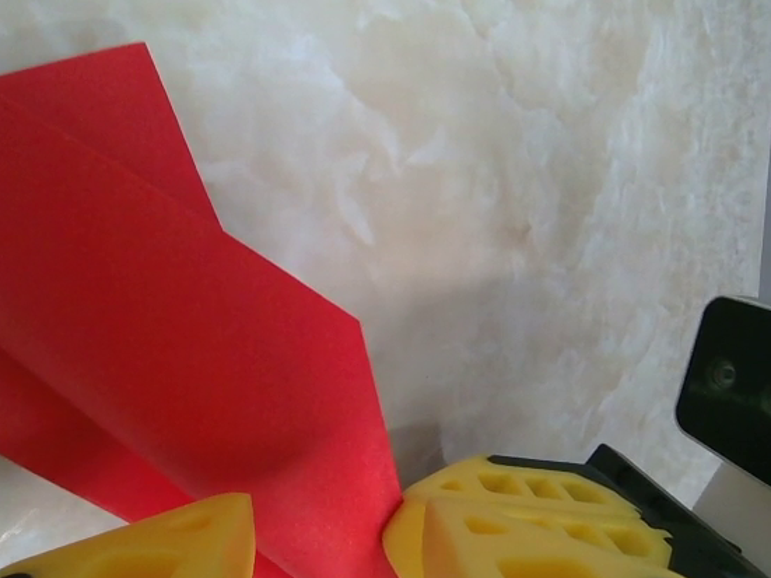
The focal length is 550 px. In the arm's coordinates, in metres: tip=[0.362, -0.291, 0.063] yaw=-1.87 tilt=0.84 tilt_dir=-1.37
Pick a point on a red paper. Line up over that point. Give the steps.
Red paper: pixel (108, 287)
Going straight down, the gripper lands at: (262, 484)
Gap right in the image ≈ -0.026 m
Gap up in the image ≈ 0.040 m
Image right, in the arm's axes = (cos(yaw), sin(yaw)) = (cos(-1.87), sin(-1.87)) = (-0.295, -0.956)
Image up, in the arm's axes = (-sin(yaw), cos(yaw)) = (0.956, -0.295)
Move = gap right × image right + gap up × image up = -0.026 × (-0.295, -0.956) + 0.040 × (0.956, -0.295) = (0.046, 0.013) m
Target = tip + move = (0.362, -0.291) + (0.046, 0.013) = (0.408, -0.278) m
Length of the move = √(0.046² + 0.013²) = 0.048 m
Lined up to begin with (within 0.02 m)? 0.048 ≥ 0.02, so no
